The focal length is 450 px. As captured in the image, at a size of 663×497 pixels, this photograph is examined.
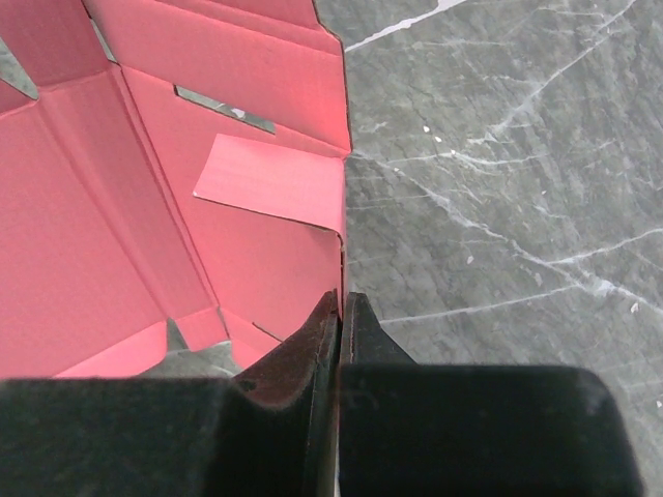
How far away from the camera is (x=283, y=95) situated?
0.125 meters

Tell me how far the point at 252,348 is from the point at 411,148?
0.164m

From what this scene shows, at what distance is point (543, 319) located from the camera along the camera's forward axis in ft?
1.018

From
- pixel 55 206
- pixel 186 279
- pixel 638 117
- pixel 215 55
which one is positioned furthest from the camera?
pixel 638 117

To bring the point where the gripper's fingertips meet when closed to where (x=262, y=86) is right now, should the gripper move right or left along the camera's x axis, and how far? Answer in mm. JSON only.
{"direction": "left", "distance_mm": 24}

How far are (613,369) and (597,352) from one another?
0.064 ft

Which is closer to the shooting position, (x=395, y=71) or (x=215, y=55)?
(x=215, y=55)

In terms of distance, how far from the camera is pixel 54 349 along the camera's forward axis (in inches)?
7.71

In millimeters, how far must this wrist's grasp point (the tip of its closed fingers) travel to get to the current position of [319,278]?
13

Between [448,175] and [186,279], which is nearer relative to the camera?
[186,279]

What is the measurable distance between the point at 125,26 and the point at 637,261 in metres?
0.357

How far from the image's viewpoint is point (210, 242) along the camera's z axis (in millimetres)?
190

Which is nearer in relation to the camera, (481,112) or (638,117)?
(481,112)

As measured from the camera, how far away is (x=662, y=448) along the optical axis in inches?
12.73

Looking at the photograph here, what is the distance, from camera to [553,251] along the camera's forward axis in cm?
31.3

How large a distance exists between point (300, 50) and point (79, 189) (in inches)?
4.14

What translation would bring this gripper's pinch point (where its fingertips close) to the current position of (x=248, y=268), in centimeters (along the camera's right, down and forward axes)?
(-3.9, -1.0, 3.5)

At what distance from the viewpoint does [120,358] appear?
0.724 ft

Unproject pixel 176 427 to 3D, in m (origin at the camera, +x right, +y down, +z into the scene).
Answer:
(-0.011, 0.013, 0.033)

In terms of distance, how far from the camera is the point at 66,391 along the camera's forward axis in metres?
0.035

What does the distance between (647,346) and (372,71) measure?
0.289 metres

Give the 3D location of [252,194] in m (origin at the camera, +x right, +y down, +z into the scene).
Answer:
(-0.022, -0.016, 0.131)

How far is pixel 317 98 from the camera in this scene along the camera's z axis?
121 millimetres

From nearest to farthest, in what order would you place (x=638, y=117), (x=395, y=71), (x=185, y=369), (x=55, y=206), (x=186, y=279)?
(x=55, y=206), (x=186, y=279), (x=185, y=369), (x=395, y=71), (x=638, y=117)

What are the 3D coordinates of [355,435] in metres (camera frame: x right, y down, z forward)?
(0.002, 0.013, 0.031)

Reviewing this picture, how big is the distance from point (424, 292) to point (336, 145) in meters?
0.188

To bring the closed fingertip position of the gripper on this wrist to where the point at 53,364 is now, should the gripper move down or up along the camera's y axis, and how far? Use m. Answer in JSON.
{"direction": "down", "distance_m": 0.032}
